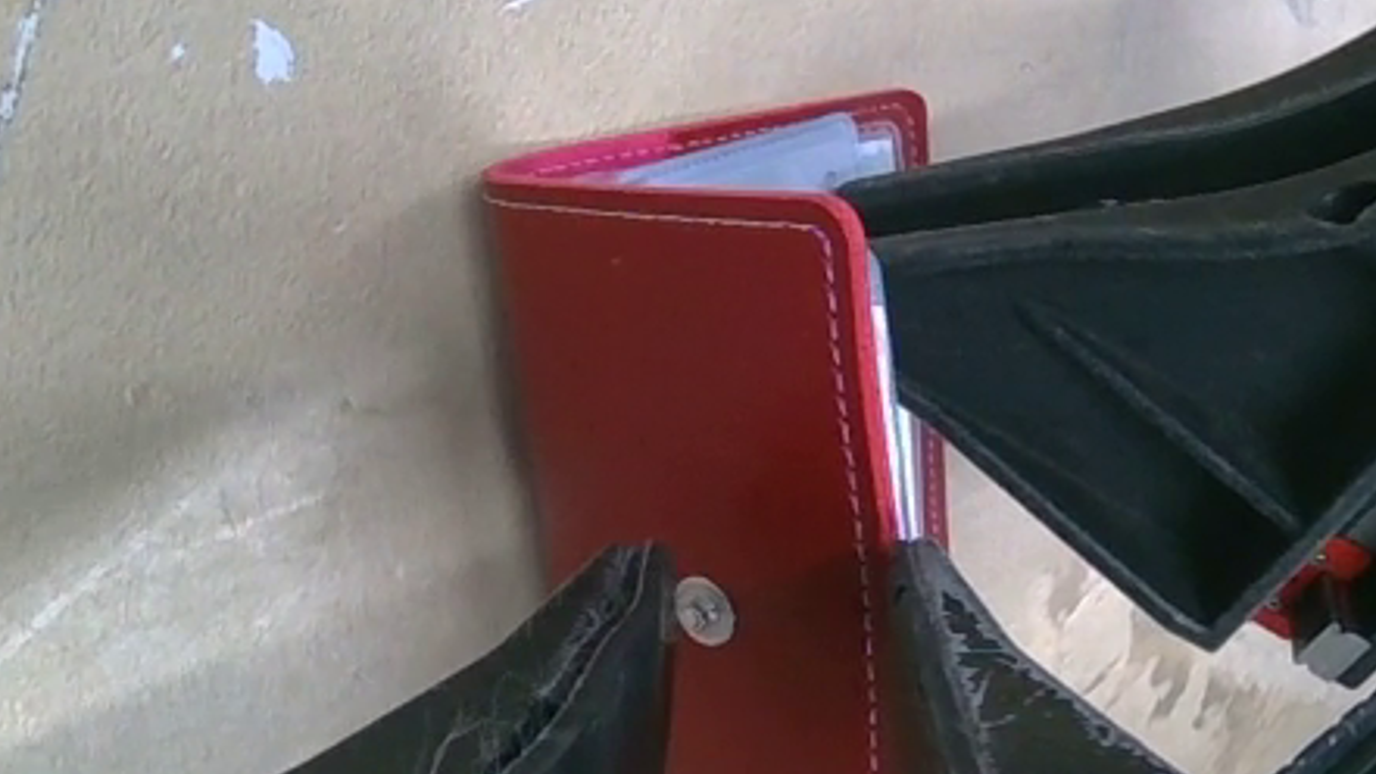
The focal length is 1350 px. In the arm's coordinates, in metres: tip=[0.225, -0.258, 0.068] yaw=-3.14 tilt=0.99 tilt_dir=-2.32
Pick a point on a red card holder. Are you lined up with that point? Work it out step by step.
Red card holder: pixel (684, 288)
Spot straight below the gripper: (749, 563)
Gap right in the image: about -0.002 m
Gap up in the image: about 0.031 m
Image right, in the arm's axes = (cos(yaw), sin(yaw)) = (cos(-3.14), sin(-3.14)) = (-1.000, -0.002)
Image up, in the arm's axes = (-sin(yaw), cos(yaw)) = (0.002, -1.000)
Move = gap right * image right + gap up * image up = -0.002 * (-1.000, -0.002) + 0.031 * (0.002, -1.000) = (0.002, -0.031) m
Target = tip + move = (0.225, -0.258) + (0.002, -0.031) = (0.227, -0.289) m
Distance to move = sqrt(0.002^2 + (-0.031)^2) = 0.031 m
Lined up (within 0.02 m)? 0.031 >= 0.02, so no
